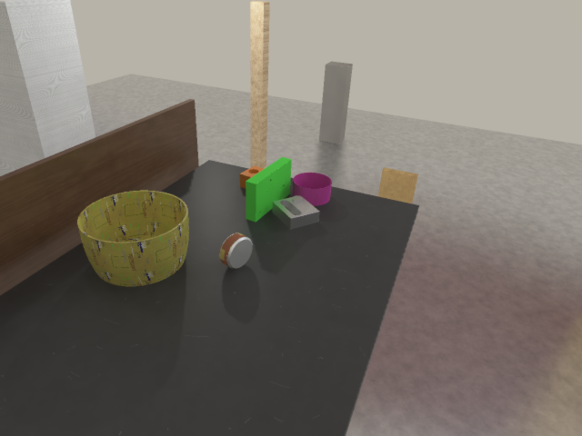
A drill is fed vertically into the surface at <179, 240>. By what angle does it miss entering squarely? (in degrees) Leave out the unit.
87
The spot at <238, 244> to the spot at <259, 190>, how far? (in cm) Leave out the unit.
25.1
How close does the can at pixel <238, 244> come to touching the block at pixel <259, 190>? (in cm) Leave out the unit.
17.3
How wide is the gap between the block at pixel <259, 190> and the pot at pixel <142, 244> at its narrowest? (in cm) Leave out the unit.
20.5
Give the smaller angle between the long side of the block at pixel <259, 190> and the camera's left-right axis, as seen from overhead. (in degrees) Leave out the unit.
62
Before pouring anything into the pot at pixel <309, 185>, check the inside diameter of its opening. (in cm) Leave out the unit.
12.3
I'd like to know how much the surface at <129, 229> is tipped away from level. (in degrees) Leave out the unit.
77
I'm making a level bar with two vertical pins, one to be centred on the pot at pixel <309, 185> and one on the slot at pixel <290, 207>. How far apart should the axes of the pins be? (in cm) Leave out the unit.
16.1
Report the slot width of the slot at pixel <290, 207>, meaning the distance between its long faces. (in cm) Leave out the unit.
2.9
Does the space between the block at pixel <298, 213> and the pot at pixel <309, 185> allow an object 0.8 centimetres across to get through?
Yep.
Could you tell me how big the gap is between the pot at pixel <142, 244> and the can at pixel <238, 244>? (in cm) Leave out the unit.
8.5
